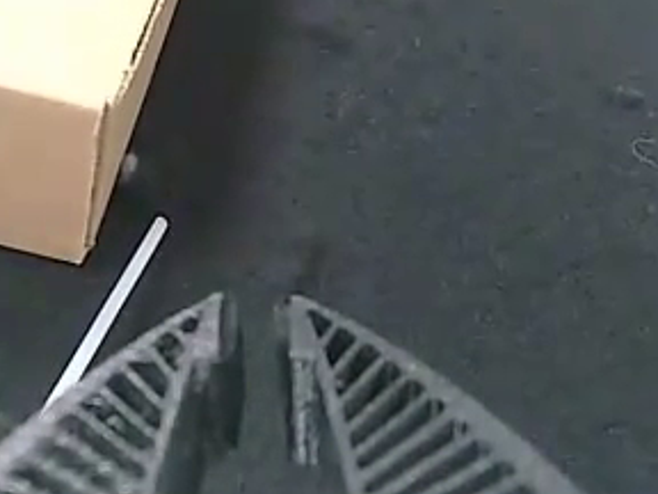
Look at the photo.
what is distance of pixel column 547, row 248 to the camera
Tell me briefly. Roughly 25.5 centimetres.
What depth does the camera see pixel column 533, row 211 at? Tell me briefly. It's about 26.0 centimetres away.
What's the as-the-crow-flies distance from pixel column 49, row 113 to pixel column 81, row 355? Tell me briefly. ~5.3 centimetres
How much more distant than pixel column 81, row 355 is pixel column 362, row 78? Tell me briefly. That's about 6.1 centimetres.
